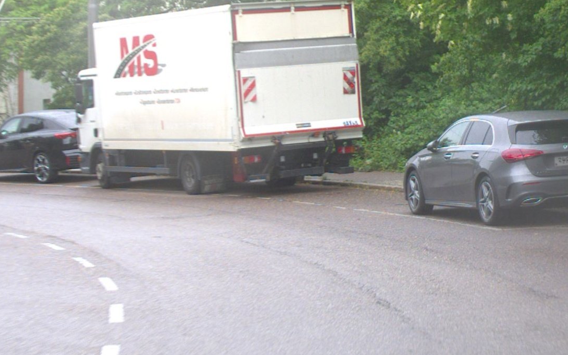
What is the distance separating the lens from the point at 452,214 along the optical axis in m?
24.7

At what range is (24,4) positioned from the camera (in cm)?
7099

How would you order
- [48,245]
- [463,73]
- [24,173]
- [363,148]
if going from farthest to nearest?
[24,173] > [463,73] > [363,148] > [48,245]

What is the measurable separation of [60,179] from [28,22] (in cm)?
2851

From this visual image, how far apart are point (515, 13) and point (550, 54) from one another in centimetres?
122

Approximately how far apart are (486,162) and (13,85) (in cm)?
4741

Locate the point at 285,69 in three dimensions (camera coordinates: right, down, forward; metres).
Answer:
(0.03, -1.88, 31.53)

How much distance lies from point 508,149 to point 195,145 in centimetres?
1127

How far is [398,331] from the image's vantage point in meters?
12.6

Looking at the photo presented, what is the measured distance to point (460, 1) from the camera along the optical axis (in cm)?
3183

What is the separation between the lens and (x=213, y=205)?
2924cm

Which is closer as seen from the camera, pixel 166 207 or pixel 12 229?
pixel 12 229

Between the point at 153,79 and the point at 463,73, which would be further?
the point at 463,73

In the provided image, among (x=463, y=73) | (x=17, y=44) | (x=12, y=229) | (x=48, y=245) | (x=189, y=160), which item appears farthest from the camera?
(x=17, y=44)

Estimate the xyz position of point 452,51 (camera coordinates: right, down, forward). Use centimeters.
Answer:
(350, -262, 3727)

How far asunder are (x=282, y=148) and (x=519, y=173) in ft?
32.2

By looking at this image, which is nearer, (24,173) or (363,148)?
(363,148)

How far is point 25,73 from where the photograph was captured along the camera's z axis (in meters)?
69.0

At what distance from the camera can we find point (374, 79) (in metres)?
32.4

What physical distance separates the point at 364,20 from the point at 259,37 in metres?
2.04

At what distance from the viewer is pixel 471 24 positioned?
31.2 metres

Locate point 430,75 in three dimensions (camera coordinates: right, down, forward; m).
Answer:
(3.04, -2.13, 37.33)

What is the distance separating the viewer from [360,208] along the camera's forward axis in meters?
27.0
